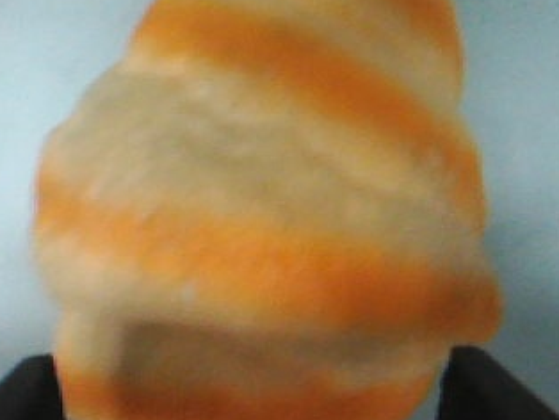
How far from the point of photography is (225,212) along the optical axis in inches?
4.90

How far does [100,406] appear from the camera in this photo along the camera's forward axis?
12.9 cm

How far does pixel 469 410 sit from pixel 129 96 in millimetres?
69

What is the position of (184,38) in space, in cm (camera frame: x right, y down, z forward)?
(-1.5, -2.7, 13.7)

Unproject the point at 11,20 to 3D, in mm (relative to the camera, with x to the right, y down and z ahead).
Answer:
(-55, -39, 176)

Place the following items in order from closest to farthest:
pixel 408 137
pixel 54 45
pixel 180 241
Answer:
pixel 180 241, pixel 408 137, pixel 54 45

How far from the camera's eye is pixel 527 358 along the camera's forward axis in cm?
19.2

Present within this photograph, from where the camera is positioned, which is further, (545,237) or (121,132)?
(545,237)

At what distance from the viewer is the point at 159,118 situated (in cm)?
13.2

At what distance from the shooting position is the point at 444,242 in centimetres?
14.1

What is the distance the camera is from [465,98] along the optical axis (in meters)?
0.193

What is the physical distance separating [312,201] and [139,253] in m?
0.027

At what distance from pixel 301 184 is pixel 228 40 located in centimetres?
2.6

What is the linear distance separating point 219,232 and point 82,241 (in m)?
0.020

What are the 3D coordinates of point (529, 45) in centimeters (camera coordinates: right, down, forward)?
(5.6, -3.7, 19.6)

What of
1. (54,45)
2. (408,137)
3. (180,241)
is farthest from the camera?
(54,45)

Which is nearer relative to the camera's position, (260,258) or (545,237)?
(260,258)

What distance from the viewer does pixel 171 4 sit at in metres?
0.142

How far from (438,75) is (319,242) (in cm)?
4.9

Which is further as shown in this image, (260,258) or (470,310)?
(470,310)

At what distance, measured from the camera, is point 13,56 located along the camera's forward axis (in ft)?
0.577

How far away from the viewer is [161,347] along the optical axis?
127 mm
